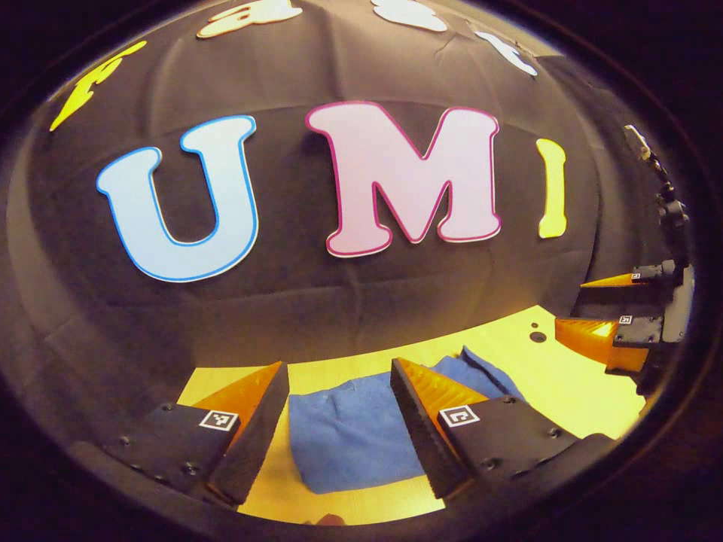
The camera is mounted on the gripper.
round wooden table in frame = no
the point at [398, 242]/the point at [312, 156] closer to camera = the point at [312, 156]
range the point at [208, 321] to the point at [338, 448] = 376 mm
